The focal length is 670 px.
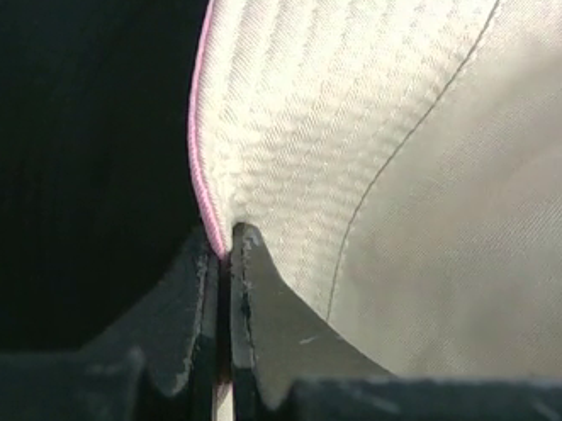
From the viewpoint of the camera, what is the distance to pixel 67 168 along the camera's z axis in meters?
0.181

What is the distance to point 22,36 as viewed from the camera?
0.183m

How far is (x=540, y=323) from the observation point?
0.612 ft

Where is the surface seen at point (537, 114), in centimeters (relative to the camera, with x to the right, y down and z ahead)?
(7.3, -2.8, 19.6)

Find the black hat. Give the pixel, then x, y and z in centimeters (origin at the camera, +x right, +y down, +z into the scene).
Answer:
[60,138], at (-6.2, -2.0, 18.2)

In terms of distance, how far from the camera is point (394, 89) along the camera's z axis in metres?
0.184

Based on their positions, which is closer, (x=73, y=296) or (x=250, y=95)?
(x=250, y=95)

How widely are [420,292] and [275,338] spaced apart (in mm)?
121

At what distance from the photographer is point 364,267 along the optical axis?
200 millimetres

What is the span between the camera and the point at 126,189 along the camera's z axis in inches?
7.00

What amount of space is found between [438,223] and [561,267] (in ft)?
0.110

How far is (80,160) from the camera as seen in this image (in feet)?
0.594

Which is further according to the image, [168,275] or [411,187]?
[411,187]

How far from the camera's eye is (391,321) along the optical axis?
0.658 feet

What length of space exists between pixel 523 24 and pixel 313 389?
18.2 cm

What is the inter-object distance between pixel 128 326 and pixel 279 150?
8.7cm

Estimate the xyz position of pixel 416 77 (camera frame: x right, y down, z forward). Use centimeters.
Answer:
(3.7, -3.7, 18.6)

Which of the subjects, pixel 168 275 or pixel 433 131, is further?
pixel 433 131
